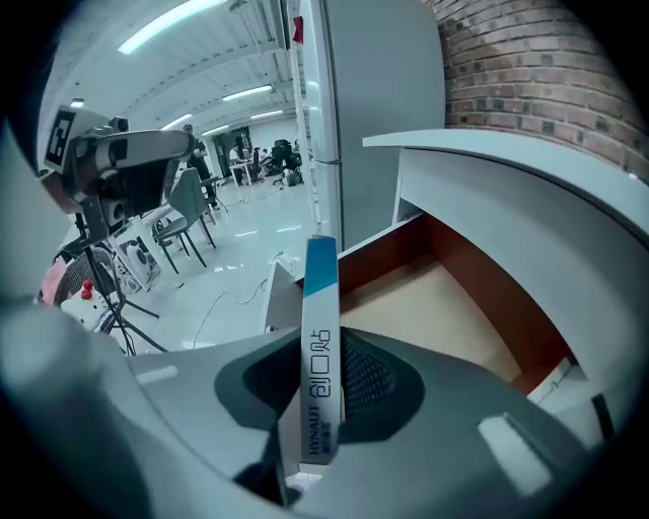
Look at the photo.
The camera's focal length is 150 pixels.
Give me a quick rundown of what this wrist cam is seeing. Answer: The gripper is holding a slim white and blue printed box in front of an open drawer with a brown interior. Behind it is a bright workspace with a chair, a robot arm on the left and a brick wall on the upper right.
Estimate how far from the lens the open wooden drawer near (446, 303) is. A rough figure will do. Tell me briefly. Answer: In camera coordinates, the open wooden drawer near (446, 303) has a depth of 21 centimetres.
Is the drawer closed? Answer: No, it's open.
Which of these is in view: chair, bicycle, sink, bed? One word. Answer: Chair
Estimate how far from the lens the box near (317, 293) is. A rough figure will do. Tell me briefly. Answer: The camera is separated from the box near (317, 293) by 10 centimetres.
